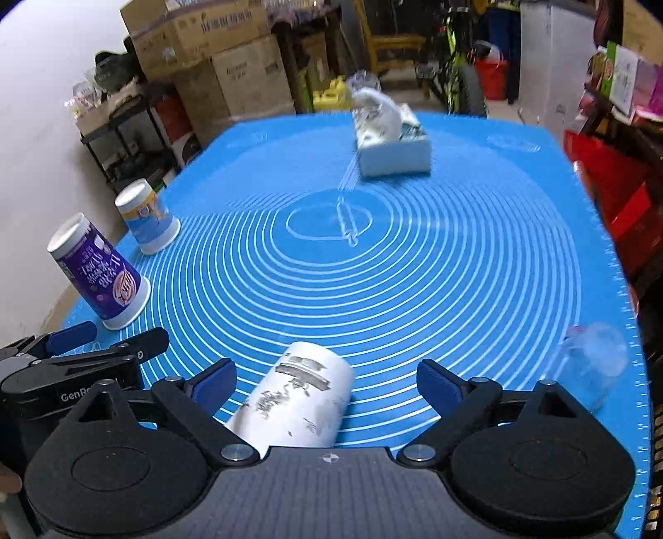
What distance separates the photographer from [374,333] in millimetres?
249

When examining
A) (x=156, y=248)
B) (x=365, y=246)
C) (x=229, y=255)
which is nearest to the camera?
(x=365, y=246)

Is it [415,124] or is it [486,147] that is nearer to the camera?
[415,124]

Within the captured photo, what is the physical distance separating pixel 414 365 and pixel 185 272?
0.902 feet

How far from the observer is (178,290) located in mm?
323

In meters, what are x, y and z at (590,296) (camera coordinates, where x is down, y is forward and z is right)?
(0.004, 0.221, 0.253)

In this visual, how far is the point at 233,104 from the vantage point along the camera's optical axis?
946mm

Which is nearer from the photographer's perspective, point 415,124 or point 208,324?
point 208,324

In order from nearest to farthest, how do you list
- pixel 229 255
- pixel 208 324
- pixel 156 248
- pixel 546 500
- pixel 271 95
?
pixel 546 500
pixel 208 324
pixel 229 255
pixel 156 248
pixel 271 95

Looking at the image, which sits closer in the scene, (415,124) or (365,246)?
(365,246)

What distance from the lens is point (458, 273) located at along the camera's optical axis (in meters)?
0.27

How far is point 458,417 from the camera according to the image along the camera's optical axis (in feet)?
0.23

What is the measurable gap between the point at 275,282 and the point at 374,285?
0.320 ft

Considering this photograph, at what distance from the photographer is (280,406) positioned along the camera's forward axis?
162mm

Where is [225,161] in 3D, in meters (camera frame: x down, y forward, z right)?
(-0.238, 0.512, -0.191)

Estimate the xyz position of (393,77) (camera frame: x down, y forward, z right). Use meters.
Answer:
(-1.712, 2.016, 0.508)

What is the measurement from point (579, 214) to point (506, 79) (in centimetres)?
194.1

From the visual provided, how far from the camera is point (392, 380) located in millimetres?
221

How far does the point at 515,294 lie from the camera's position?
24.3 cm

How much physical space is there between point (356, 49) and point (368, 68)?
0.21 meters

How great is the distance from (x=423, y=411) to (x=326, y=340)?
9.7 cm

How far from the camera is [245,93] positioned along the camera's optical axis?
969 mm

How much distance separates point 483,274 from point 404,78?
2.44m
